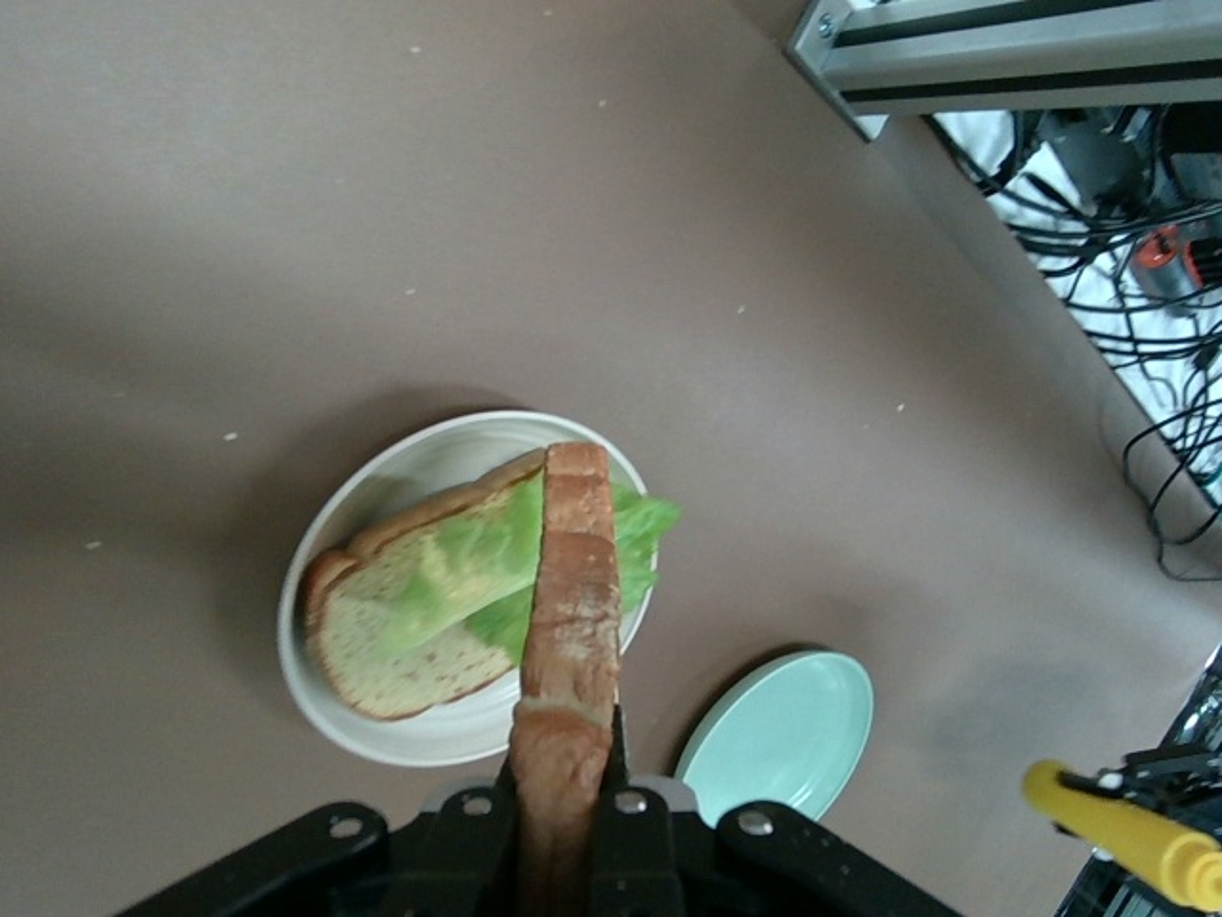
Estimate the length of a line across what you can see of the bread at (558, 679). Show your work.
Actual span ≈ 1.7 cm
Opposite edges: (522, 675), (615, 686)
Span in pixels = √((615 - 522)² + (686 - 675)²) = 94 px
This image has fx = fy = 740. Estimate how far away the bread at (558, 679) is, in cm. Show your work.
Depth = focal length · actual span / span in pixels = 740 · 1.7 / 94 = 13.4 cm
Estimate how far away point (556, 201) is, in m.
0.348
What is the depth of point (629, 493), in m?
0.398
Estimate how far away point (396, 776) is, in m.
0.416
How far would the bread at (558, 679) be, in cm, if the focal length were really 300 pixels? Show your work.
Depth = focal length · actual span / span in pixels = 300 · 1.7 / 94 = 5.4 cm
